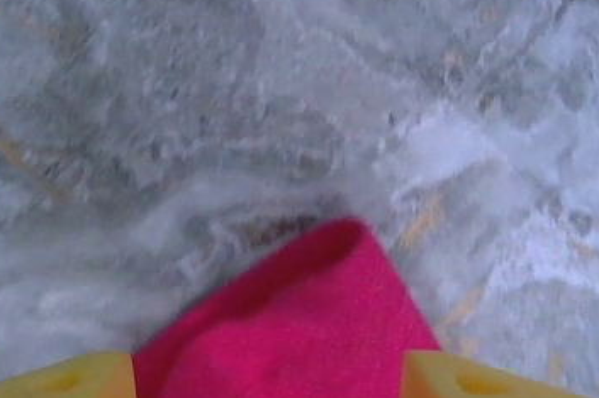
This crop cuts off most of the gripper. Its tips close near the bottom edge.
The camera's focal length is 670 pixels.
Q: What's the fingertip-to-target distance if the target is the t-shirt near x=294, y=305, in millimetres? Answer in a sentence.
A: From the fingertips, the distance to the t-shirt near x=294, y=305 comes to 26mm.
